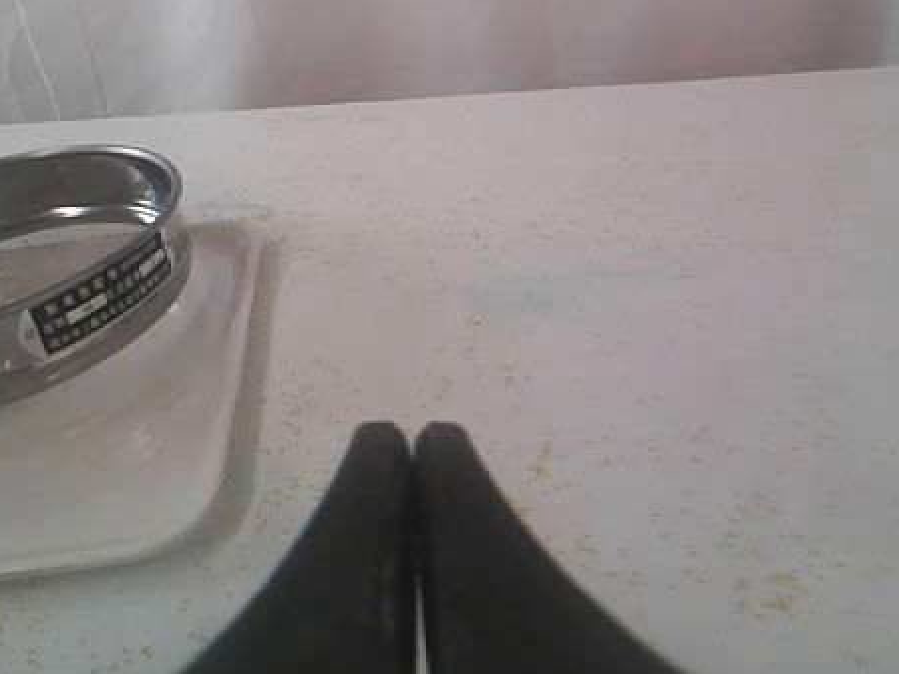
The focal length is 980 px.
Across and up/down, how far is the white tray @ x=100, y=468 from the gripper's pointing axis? left by 122 millimeters and down by 162 millimeters
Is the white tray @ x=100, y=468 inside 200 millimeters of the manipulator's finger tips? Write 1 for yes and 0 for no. 0
